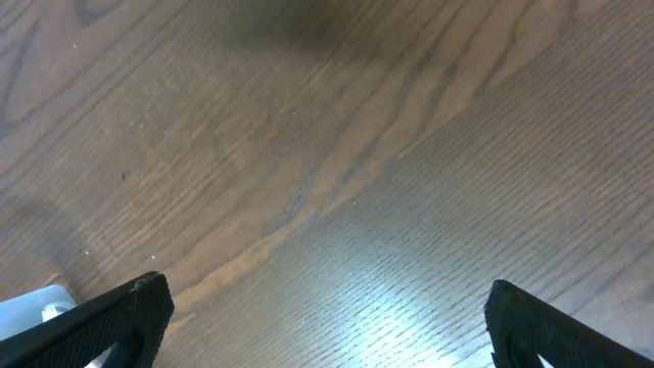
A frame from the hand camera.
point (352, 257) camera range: 255 mm.
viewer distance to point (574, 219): 225 mm.
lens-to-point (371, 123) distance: 243 mm.
